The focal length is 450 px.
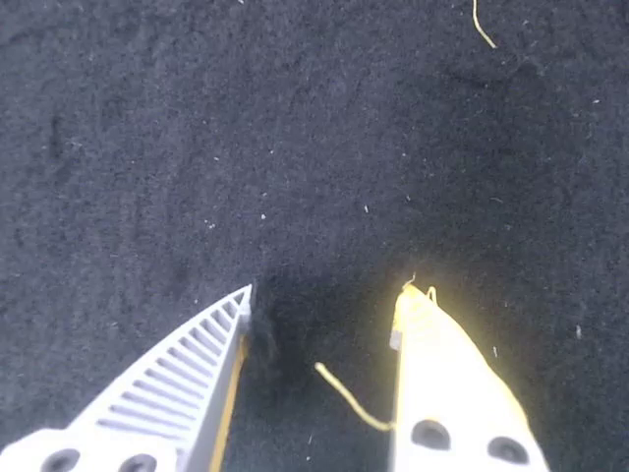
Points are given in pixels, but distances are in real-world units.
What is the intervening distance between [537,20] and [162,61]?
124 millimetres

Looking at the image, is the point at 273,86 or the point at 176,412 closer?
the point at 176,412

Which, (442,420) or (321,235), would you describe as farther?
(321,235)

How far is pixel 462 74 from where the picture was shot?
0.480 feet

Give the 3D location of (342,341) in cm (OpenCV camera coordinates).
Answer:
(1.2, 3.4, 13.7)

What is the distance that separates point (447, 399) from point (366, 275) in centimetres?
5.8

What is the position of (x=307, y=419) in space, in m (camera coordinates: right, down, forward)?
(0.001, 0.057, 0.135)

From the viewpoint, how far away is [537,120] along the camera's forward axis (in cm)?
14.8

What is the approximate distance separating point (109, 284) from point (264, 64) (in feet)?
0.270

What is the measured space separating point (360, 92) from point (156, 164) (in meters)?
0.068

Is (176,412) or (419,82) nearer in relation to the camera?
(176,412)

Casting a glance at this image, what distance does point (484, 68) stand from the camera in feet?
0.483

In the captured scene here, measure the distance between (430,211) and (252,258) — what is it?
0.059m

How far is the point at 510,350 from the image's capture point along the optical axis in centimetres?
14.1

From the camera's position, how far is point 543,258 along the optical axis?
14.5 cm

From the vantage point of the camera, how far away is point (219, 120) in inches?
5.48

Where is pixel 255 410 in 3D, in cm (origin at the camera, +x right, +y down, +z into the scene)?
(-1.5, 5.4, 13.4)

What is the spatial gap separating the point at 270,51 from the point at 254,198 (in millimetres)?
47

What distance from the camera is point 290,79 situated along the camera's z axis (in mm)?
142

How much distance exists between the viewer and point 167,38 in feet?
0.458

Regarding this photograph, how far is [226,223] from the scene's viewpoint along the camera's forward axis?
0.137 metres
